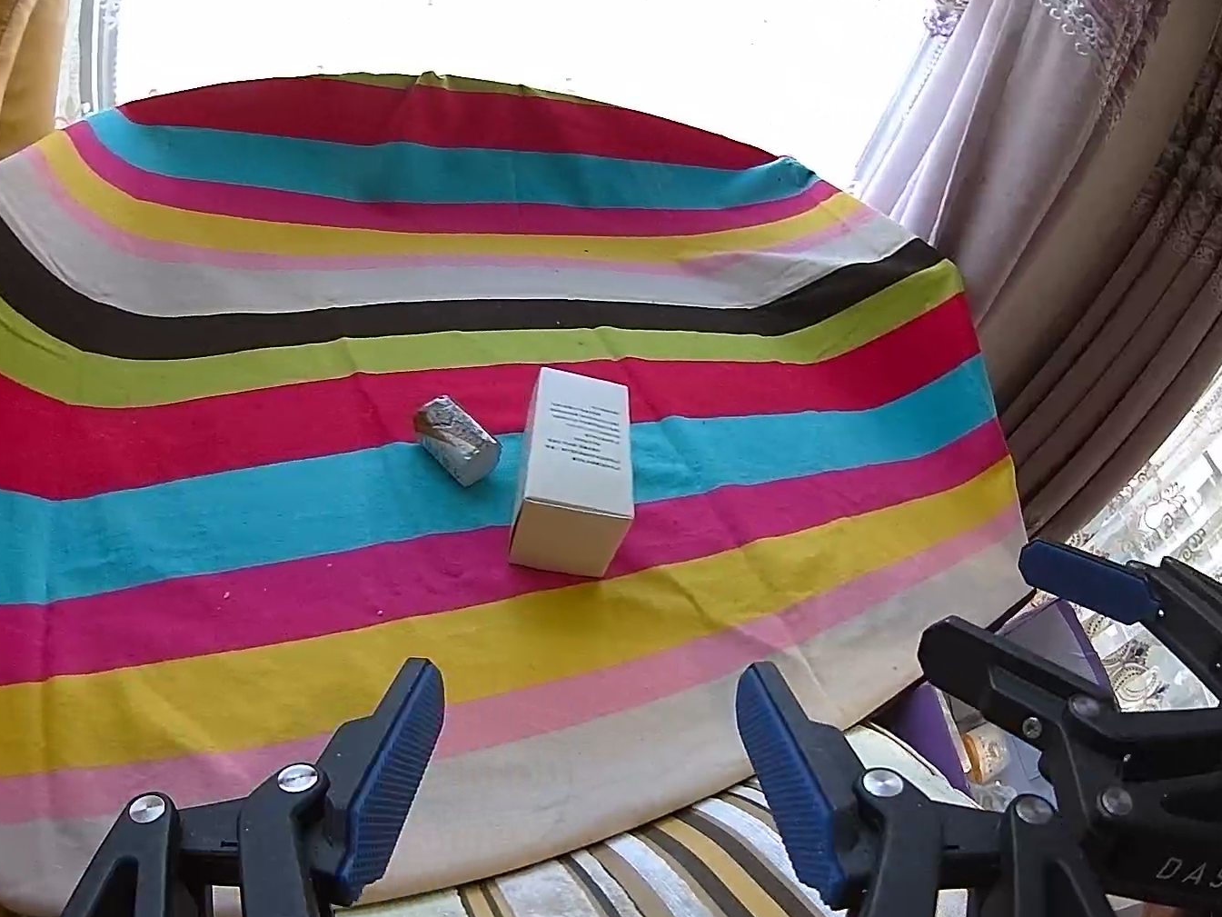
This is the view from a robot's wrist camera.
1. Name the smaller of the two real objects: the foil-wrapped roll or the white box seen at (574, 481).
The foil-wrapped roll
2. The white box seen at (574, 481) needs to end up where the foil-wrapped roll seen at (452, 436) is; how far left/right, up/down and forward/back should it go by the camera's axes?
6.4 cm to the left, 2.6 cm up, 3.3 cm forward
